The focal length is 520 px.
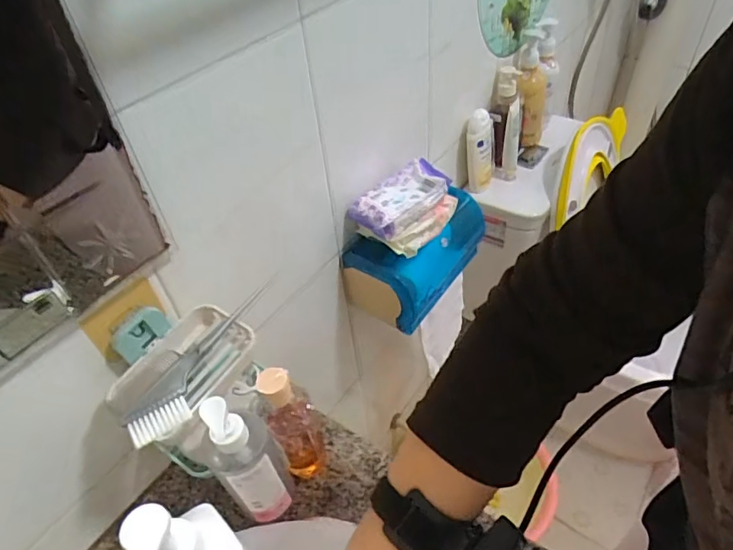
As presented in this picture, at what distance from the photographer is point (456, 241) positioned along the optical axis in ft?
2.839

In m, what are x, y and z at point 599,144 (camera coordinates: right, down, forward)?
(0.481, -0.268, 1.046)

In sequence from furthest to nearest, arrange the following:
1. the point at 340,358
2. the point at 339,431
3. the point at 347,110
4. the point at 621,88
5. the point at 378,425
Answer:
the point at 621,88
the point at 378,425
the point at 340,358
the point at 347,110
the point at 339,431

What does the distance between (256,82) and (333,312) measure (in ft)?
1.777

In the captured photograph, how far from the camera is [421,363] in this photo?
48.03 inches

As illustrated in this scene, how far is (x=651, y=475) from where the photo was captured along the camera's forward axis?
4.329ft

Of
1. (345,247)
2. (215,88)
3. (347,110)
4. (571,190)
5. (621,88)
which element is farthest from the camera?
(621,88)

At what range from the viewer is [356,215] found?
0.730m

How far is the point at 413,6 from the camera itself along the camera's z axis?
0.707 meters

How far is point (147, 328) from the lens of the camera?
1.713 feet

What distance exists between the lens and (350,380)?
120.6 cm

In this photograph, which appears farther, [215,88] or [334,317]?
[334,317]

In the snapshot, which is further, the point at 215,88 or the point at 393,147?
the point at 393,147

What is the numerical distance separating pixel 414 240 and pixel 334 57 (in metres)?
0.268

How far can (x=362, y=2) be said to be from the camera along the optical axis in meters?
0.607

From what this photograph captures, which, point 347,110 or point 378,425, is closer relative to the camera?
point 347,110

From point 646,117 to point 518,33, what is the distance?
1038 millimetres

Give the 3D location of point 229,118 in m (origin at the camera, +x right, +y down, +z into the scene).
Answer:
(-0.158, -0.182, 0.623)

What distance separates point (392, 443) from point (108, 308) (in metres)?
0.956

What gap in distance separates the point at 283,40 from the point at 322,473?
478 millimetres

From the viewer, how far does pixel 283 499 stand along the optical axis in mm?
580

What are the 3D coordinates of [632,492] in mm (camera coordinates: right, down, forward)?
(682, 557, 1293)

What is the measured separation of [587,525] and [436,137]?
1.017 meters
